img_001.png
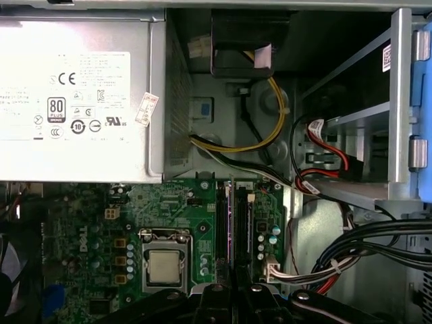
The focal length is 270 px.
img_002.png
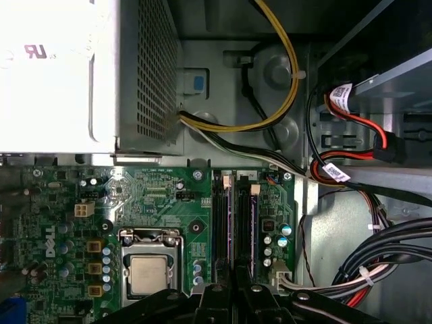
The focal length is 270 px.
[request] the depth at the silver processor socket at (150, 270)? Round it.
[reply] 21 centimeters
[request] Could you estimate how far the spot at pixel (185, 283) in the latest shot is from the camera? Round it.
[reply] 22 centimeters
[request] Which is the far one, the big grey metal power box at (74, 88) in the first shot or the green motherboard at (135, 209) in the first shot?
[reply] the green motherboard
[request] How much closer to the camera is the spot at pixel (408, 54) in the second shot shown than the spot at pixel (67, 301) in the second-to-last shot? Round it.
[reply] 15 centimeters
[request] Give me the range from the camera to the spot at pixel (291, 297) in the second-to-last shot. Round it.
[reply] 10 centimeters
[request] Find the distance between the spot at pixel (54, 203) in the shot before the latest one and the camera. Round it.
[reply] 26 centimeters
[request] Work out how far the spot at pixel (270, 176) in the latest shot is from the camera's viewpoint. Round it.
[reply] 21 centimeters
